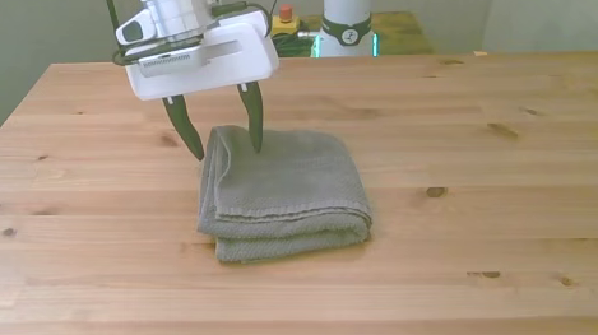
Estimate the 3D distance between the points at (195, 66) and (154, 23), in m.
0.073
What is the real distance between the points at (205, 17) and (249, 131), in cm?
15.5
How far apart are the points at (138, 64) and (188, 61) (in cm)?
7.2
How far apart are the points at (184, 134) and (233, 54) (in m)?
0.145
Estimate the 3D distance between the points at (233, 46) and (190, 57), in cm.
6.2
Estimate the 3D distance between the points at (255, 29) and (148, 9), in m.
0.128
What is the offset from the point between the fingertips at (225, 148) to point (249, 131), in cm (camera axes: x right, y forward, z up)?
3.4, -3.4, 2.5
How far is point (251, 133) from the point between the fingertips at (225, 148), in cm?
5.6
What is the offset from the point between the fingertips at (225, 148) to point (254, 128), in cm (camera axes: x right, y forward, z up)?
4.1, -2.9, 2.9
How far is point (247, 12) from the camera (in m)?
0.597
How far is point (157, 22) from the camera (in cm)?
59.3
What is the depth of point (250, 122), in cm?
64.2
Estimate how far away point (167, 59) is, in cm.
63.9
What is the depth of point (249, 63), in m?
0.604
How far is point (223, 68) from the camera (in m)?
0.617
